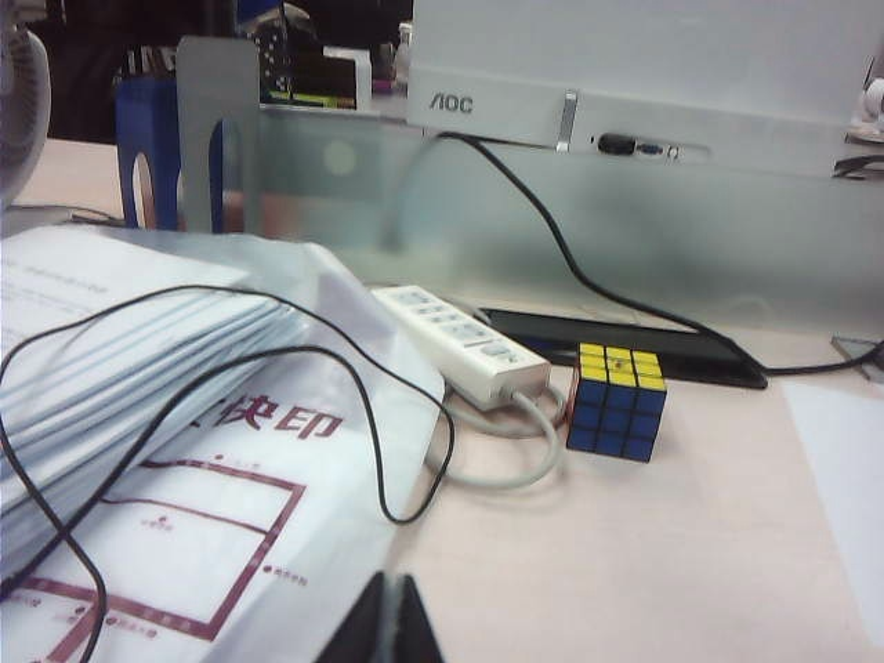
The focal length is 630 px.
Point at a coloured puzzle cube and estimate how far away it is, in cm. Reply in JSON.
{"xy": [618, 390], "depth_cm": 41.4}
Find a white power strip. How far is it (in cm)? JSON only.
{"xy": [479, 362], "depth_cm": 45.4}
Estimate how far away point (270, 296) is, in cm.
41.9
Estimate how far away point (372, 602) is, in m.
0.09
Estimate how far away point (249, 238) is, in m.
0.51
